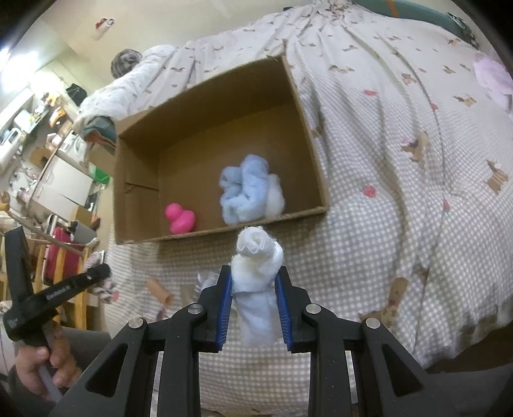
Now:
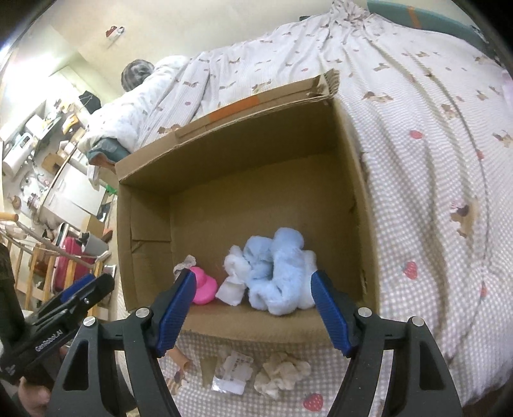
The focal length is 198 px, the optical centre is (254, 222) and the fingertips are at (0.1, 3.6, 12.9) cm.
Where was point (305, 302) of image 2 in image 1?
[270, 212]
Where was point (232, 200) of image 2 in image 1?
[211, 147]
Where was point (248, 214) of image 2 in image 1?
[224, 155]
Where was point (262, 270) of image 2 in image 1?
[234, 191]
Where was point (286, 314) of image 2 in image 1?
[254, 219]
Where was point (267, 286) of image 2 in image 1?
[238, 198]
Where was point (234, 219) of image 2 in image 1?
[213, 161]
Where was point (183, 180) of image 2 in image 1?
[171, 133]
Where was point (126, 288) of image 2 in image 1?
[117, 223]
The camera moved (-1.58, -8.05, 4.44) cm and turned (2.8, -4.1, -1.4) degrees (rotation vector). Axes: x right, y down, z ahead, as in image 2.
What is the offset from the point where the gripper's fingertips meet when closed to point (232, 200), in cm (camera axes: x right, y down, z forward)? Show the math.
Same point in image 1: (211, 147)
Lens distortion: too large to triangulate
Estimated depth ≈ 26.9 cm
Right of the camera = (x - centre x) · depth / focal length = (232 - 254) · 26.9 / 198 = -3.0 cm
Down from the camera = (y - centre y) · depth / focal length = (200 - 222) · 26.9 / 198 = -3.0 cm
Offset = (right, down, depth) - fingertips = (-3.0, -3.0, 26.9) - (0.1, 3.6, 12.9) = (-3.1, -6.6, 14.0) cm
Between the fingers? no
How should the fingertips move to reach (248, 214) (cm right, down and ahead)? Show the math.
Same point in image 1: (224, 155)
Lens distortion: too large to triangulate
Estimated depth ≈ 25.7 cm
Right of the camera = (x - centre x) · depth / focal length = (248 - 254) · 25.7 / 198 = -0.8 cm
Down from the camera = (y - centre y) · depth / focal length = (214 - 222) · 25.7 / 198 = -1.0 cm
Offset = (right, down, depth) - fingertips = (-0.8, -1.0, 25.7) - (0.1, 3.6, 12.9) = (-0.9, -4.6, 12.8) cm
Between the fingers? no
